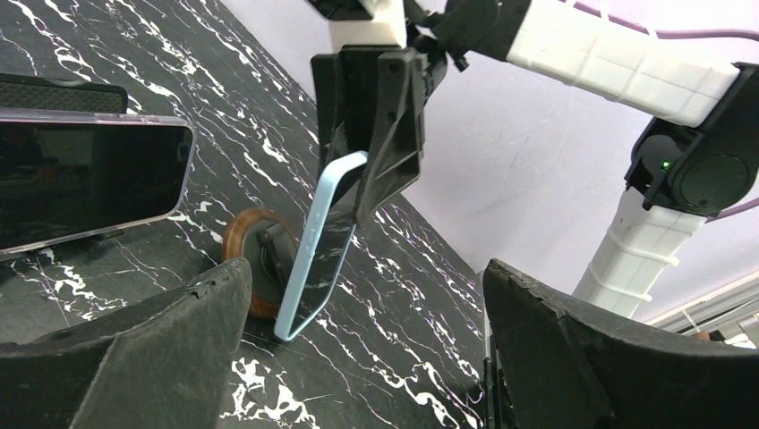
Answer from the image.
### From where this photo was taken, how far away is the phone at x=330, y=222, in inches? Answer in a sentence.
The camera is separated from the phone at x=330, y=222 by 10.5 inches.

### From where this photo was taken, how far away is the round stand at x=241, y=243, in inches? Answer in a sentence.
The camera is separated from the round stand at x=241, y=243 by 12.5 inches.

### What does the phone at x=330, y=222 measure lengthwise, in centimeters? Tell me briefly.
Tip to tip, the phone at x=330, y=222 measures about 14.7 centimeters.

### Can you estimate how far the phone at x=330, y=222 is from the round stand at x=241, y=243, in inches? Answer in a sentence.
The phone at x=330, y=222 lies at a distance from the round stand at x=241, y=243 of about 3.8 inches.

